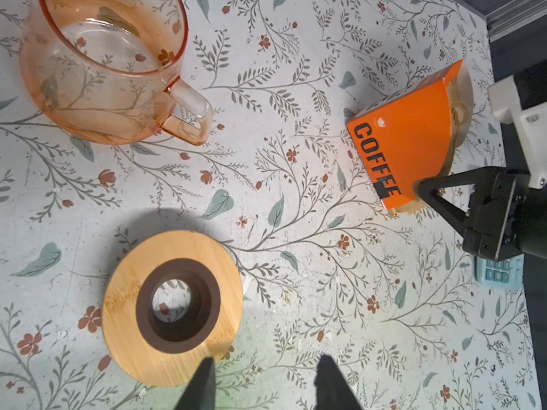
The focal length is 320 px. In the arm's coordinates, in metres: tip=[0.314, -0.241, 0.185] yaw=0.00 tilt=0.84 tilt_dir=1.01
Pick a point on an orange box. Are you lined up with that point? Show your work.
Orange box: pixel (405, 140)
Where the gripper would land if lowered vertically: (153, 317)
Offset right in the image ≈ 0.234 m
Offset up in the image ≈ 0.150 m
Image right, in the arm's axes = (cos(yaw), sin(yaw)) = (cos(0.00), sin(0.00)) = (1.000, 0.000)
Image up, in the arm's axes = (-sin(yaw), cos(yaw)) = (0.000, 1.000)
Move = offset right * image right + offset up * image up = 0.234 * (1.000, 0.000) + 0.150 * (0.000, 1.000) = (0.234, 0.150) m
New position = tip + move = (0.314, -0.241) + (0.234, 0.150) = (0.548, -0.091) m
Distance to move = sqrt(0.234^2 + 0.150^2) = 0.278 m
Lined up (within 0.02 m)? 0.278 >= 0.02, so no
